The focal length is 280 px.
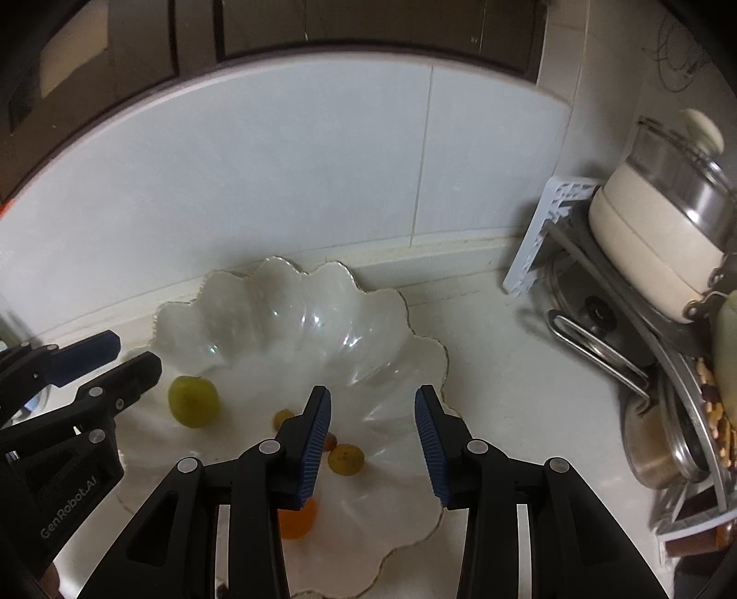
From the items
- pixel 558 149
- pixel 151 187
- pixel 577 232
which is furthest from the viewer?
pixel 558 149

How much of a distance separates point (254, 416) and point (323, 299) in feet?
0.415

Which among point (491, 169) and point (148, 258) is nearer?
point (148, 258)

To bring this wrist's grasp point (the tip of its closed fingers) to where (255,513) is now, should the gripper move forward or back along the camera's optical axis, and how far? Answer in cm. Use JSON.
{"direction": "back", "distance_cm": 7.9}

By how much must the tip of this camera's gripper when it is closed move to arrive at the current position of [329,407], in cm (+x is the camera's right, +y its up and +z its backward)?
(-1.9, -0.2, 1.5)

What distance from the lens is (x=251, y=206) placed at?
22.2cm

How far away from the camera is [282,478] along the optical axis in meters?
0.067

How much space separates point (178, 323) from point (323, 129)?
0.720 ft

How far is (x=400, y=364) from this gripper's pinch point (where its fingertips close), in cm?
10.0

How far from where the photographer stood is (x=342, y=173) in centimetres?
22.6

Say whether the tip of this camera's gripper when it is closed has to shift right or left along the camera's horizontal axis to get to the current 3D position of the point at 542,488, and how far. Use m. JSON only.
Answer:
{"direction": "right", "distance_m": 0.048}

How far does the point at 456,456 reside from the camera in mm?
74

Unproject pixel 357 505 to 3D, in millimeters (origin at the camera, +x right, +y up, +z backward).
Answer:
(-12, -143, -181)

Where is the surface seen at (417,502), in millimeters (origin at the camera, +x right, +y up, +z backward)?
(28, -119, -153)

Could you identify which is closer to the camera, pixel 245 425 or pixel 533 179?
pixel 245 425

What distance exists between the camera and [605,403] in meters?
0.244

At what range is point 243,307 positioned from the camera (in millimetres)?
261

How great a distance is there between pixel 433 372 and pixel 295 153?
20.5 centimetres

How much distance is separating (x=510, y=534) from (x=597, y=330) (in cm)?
34.5

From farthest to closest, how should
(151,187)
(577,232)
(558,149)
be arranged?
(558,149)
(577,232)
(151,187)

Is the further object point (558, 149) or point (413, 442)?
point (558, 149)

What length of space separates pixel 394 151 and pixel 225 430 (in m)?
0.292

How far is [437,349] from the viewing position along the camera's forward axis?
206 millimetres

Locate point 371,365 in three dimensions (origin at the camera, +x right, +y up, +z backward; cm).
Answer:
(-0.1, -4.2, -24.5)

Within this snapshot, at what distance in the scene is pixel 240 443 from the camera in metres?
0.212

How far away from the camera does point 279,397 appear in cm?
24.4

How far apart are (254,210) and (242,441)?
205 mm
